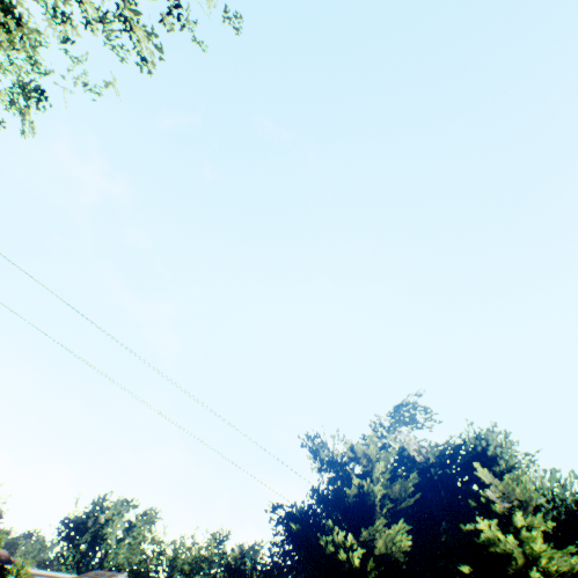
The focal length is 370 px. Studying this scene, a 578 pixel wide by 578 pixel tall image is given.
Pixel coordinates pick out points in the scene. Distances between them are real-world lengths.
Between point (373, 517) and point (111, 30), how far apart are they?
16446 mm

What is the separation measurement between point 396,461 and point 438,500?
309 cm

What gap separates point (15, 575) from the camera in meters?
45.0

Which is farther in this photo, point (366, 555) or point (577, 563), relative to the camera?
point (366, 555)

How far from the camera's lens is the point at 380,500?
1014 centimetres

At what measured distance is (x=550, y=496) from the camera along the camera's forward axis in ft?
36.1

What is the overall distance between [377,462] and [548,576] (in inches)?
190

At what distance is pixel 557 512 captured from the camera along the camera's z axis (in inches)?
392

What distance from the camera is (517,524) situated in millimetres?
7297

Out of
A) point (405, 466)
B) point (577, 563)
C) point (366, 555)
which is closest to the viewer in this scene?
point (577, 563)

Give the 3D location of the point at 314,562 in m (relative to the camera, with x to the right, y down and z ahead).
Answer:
(0.68, 7.11, 9.02)

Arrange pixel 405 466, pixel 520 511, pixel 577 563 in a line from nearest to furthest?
pixel 577 563
pixel 520 511
pixel 405 466

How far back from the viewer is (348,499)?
32.2 ft

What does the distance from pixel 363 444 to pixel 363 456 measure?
466 centimetres

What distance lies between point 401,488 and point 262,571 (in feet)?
268

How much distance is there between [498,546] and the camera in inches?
263

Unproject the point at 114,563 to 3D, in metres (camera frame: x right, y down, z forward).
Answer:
(-35.54, 56.56, 72.98)

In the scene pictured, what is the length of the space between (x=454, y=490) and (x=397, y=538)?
4880mm

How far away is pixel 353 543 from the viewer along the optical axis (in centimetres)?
876

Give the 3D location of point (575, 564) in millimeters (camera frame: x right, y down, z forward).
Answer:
(5396, 5210, 6366)

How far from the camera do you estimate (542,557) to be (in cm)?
642

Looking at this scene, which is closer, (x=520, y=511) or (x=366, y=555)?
(x=520, y=511)
